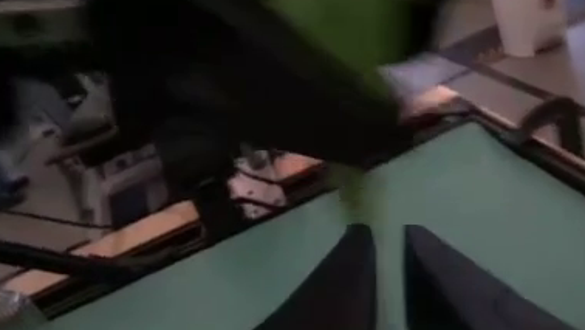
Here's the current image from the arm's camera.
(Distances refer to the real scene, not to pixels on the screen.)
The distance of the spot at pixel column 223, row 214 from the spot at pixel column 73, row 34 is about 553 millimetres.
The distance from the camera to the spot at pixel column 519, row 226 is 480 millimetres.
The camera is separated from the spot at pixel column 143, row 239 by 735 millimetres.
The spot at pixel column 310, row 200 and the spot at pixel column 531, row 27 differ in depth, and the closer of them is the spot at pixel column 310, row 200.
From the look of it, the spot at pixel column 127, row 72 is 123 millimetres from the camera.
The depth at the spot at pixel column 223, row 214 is 663 millimetres.
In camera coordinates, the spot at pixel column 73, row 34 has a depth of 119 millimetres.
